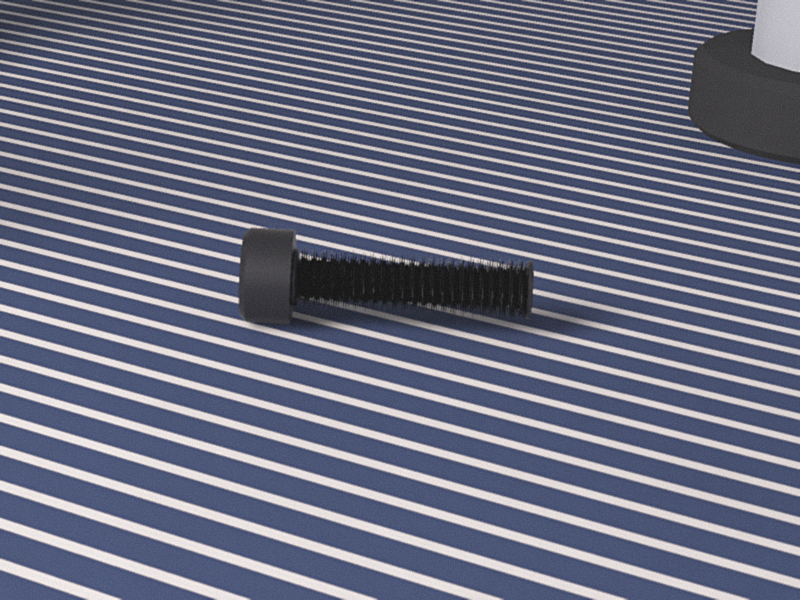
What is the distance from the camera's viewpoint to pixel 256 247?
594 mm

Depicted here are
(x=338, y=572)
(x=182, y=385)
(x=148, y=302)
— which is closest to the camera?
(x=338, y=572)

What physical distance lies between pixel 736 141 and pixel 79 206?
293mm

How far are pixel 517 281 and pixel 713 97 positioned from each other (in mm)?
260

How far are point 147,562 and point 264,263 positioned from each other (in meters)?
0.152

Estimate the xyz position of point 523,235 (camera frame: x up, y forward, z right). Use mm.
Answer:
(24, 703, 47)

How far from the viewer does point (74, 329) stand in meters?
0.597

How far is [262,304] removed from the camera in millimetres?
595

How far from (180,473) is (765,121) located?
1.272ft

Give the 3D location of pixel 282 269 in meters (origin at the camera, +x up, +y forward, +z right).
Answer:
(0.010, 0.592, -0.037)

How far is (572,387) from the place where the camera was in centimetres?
57.5

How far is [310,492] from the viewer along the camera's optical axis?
50.2 cm

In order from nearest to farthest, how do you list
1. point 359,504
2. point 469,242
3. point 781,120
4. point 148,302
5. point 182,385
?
point 359,504
point 182,385
point 148,302
point 469,242
point 781,120

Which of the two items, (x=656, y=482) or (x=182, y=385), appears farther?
(x=182, y=385)

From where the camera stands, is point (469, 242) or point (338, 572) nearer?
point (338, 572)

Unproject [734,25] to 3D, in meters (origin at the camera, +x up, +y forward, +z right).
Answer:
(0.155, 1.050, 0.189)

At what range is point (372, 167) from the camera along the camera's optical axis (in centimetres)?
77.1

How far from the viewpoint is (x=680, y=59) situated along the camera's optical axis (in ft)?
3.181

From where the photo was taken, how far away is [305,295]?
23.77 inches

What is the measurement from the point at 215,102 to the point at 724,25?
1.113ft

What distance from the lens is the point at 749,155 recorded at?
815 mm

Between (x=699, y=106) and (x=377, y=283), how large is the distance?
28.7cm
